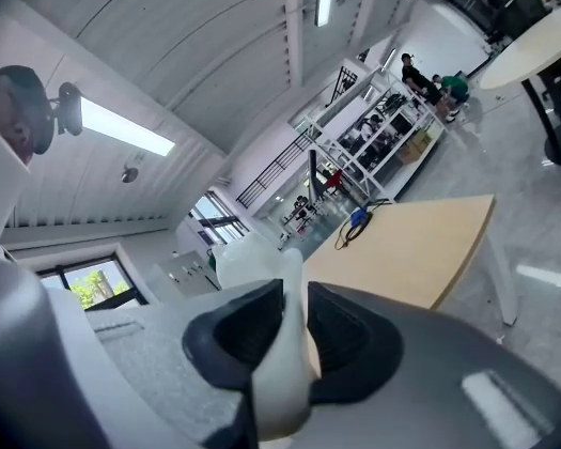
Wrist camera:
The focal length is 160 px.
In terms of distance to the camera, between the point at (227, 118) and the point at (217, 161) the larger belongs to the point at (217, 161).
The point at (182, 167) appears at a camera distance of 2.27 metres.
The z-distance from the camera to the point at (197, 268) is 2.40 metres.
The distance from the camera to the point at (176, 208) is 2.88 metres.
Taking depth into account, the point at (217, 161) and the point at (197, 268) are 1.76 metres apart.
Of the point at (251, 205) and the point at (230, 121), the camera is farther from the point at (251, 205).
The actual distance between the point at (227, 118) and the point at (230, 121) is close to 0.11 metres.
